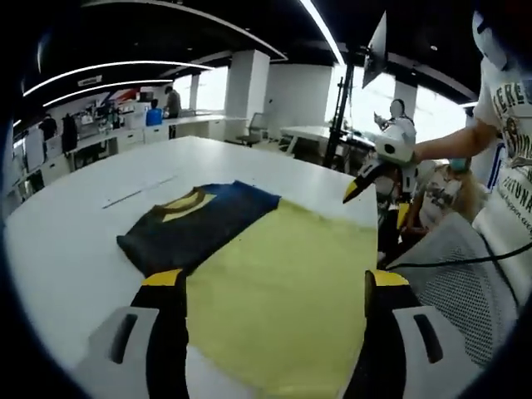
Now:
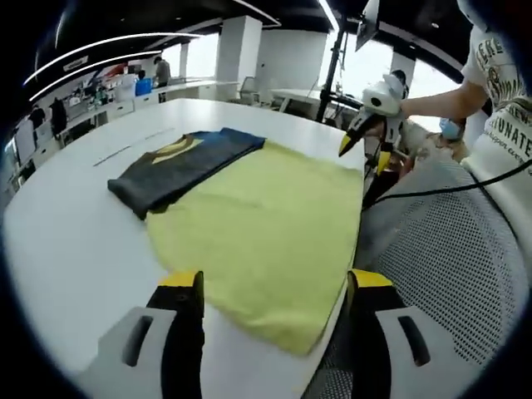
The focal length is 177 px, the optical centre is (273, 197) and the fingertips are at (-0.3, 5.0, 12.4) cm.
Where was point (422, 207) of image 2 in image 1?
[436, 280]
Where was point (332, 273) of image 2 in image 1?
[346, 348]
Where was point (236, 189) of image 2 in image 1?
[252, 260]
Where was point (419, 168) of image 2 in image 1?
[435, 234]
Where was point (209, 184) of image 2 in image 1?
[224, 254]
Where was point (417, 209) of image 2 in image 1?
[431, 281]
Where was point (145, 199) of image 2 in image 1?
[157, 266]
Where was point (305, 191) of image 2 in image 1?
[321, 261]
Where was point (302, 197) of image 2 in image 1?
[319, 269]
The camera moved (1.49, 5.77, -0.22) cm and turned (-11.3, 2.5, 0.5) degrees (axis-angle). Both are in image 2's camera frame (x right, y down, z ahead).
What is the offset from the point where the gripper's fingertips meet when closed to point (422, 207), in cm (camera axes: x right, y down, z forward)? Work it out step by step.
Match in image 1: (436, 280)
Lens distortion: too large to triangulate
Depth by eye: about 15.4 cm
Right of the camera: about 17.7 cm
Down from the camera: about 1.1 cm
From the fingertips = (right, down, depth) - fingertips = (17.7, 1.1, 15.4) - (-0.3, 5.0, 12.4) = (18.0, -3.9, 3.0) cm
Between the fingers? no
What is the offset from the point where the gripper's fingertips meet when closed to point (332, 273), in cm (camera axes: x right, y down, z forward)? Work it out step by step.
Match in image 1: (346, 348)
Lens distortion: too large to triangulate
Depth by eye: about 17.4 cm
Right of the camera: about 6.5 cm
Down from the camera: about 8.4 cm
From the fingertips = (right, down, depth) - fingertips = (6.5, 8.4, 17.4) - (-0.3, 5.0, 12.4) = (6.8, 3.4, 5.0) cm
Between the fingers? no
